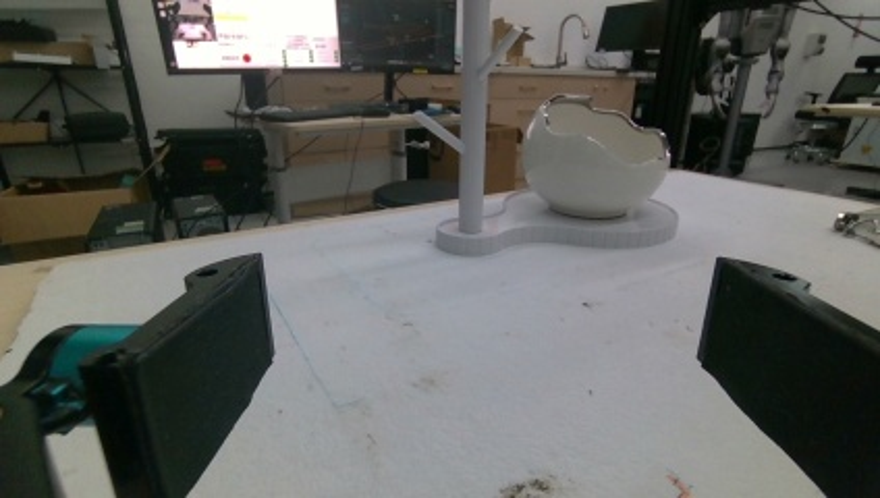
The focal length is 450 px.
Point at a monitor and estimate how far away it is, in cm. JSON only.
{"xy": [227, 36], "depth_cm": 147.5}
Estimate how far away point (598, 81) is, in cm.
315.8
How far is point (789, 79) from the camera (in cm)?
435.5
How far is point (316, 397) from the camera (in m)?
0.204
